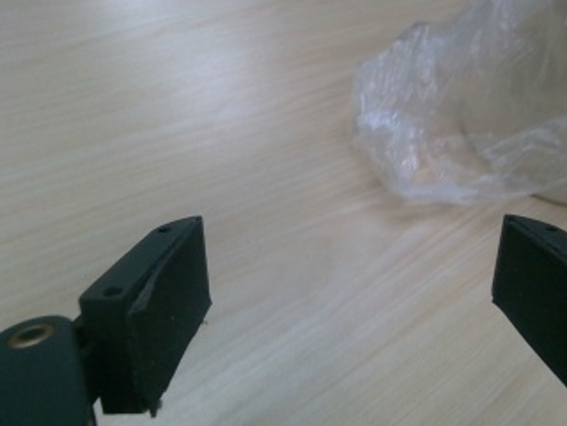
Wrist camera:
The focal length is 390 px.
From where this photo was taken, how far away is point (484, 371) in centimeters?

17.4

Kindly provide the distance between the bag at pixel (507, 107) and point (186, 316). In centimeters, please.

22.0

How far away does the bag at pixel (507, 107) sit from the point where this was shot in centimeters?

21.8

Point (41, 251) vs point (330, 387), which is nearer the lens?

point (330, 387)

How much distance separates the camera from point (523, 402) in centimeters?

16.7

